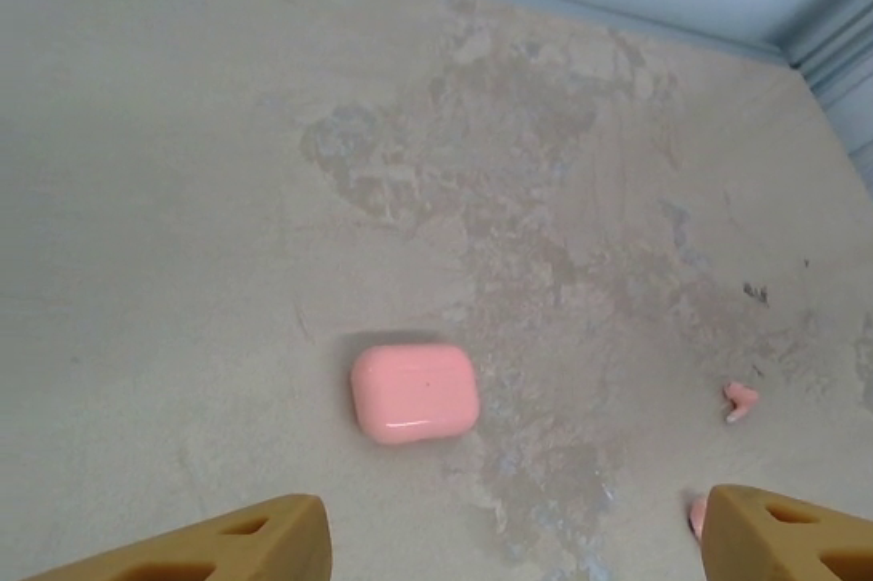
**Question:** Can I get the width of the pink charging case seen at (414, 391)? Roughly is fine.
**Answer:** About 6 cm across.

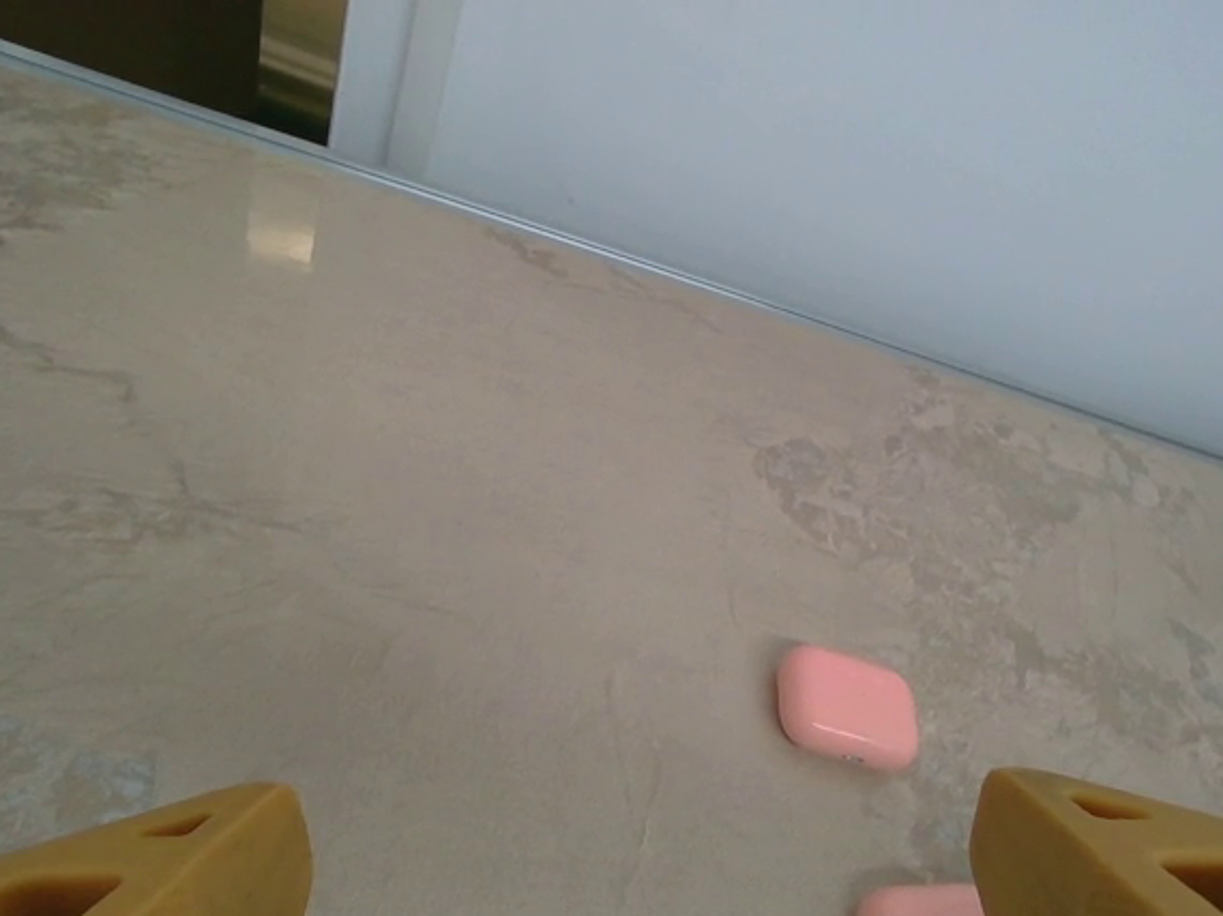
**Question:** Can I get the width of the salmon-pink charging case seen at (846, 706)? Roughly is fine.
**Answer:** About 6 cm across.

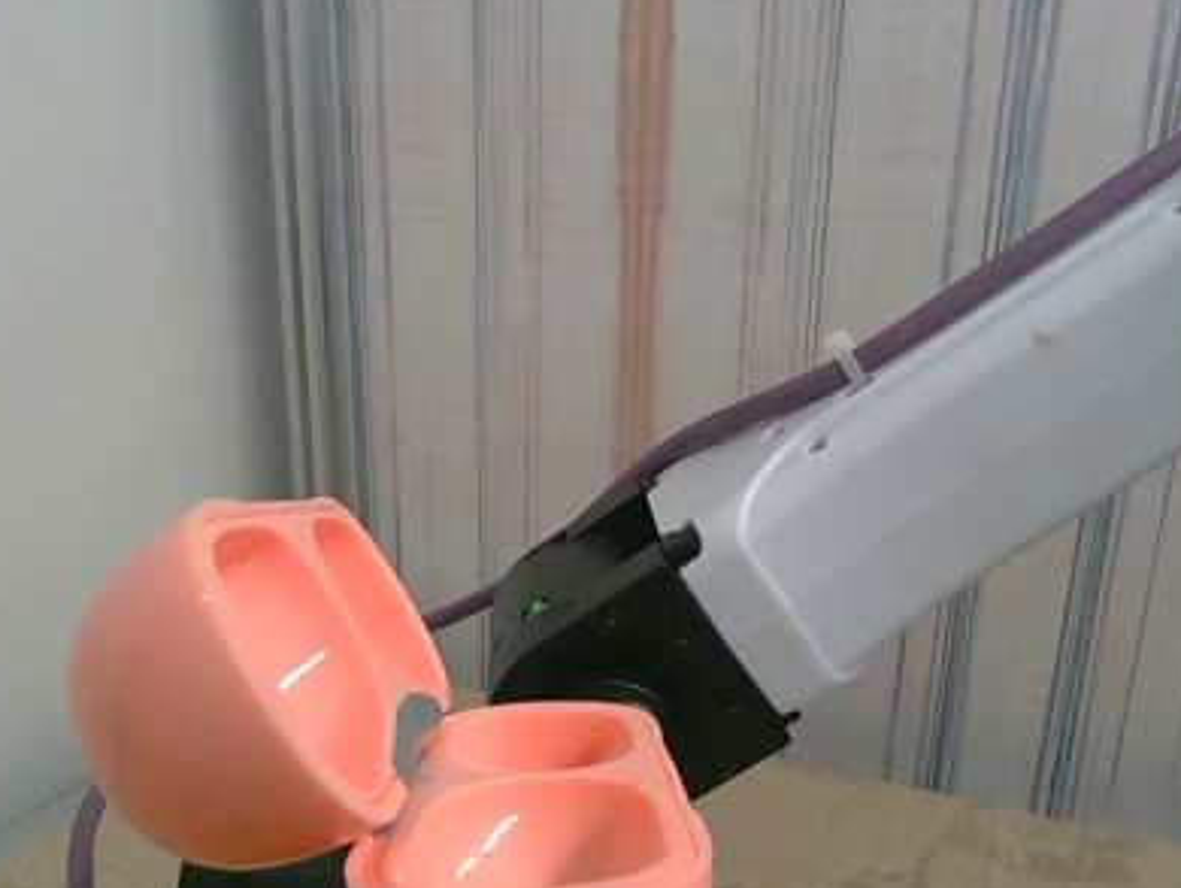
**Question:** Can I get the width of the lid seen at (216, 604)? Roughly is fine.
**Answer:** About 2 cm across.

